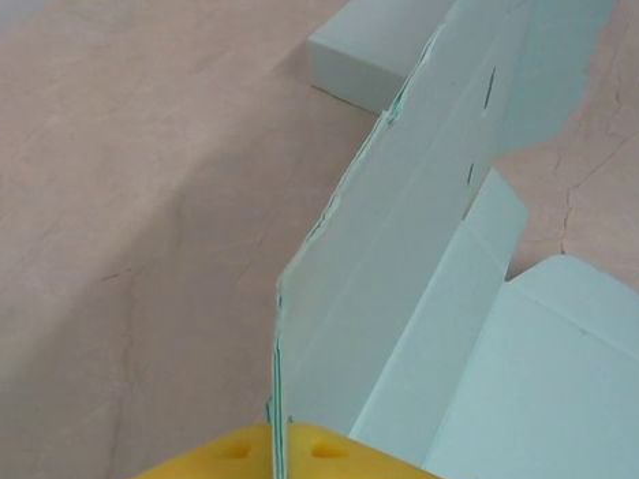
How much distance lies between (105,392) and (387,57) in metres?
0.257

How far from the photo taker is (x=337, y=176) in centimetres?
34.1

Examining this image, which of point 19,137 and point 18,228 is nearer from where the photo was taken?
point 18,228

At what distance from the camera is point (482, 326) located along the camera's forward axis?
0.264 m

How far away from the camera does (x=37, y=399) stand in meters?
0.261

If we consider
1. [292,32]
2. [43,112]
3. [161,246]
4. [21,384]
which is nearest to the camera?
[21,384]

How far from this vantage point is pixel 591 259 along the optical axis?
304 millimetres

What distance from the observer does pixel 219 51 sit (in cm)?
41.7

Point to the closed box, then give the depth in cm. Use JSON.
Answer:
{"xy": [393, 26], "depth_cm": 35.8}

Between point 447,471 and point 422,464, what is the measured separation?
11 millimetres

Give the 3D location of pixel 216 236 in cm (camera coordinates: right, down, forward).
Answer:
(-6.2, -0.2, 31.7)

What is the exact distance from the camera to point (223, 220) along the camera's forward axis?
324 millimetres

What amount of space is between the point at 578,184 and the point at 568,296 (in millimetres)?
85

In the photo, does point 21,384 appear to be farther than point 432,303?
Yes

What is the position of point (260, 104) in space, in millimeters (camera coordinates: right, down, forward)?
(-43, -96, 381)

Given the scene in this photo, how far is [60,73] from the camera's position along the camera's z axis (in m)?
0.408

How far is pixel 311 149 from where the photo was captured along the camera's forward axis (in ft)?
1.165

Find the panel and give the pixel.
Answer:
(434, 197)

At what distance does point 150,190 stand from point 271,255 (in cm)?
9.5
